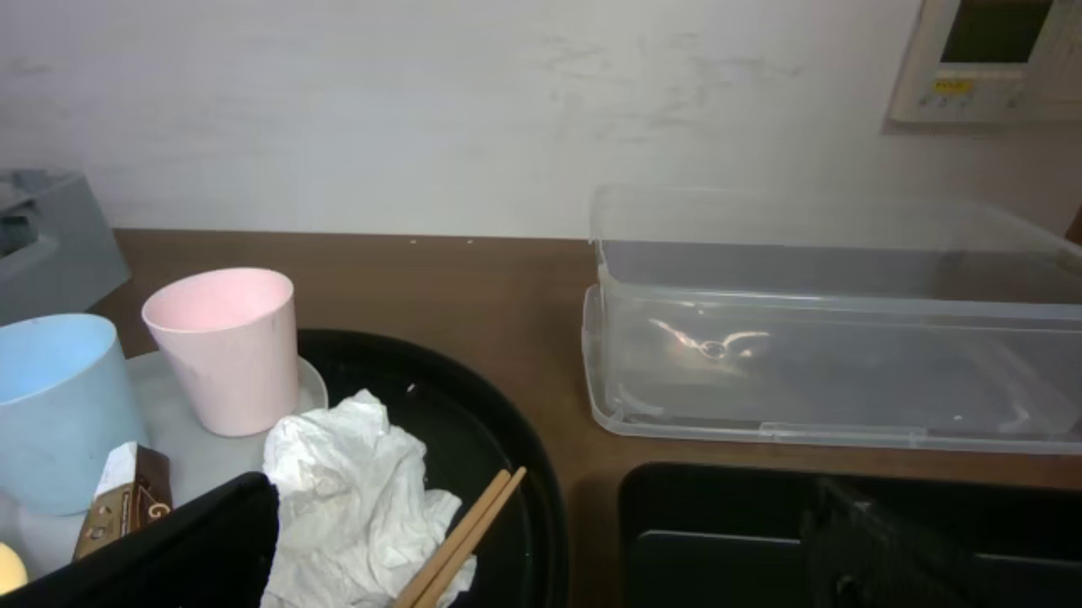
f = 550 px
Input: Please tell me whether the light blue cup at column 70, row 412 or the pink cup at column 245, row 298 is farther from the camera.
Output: The pink cup.
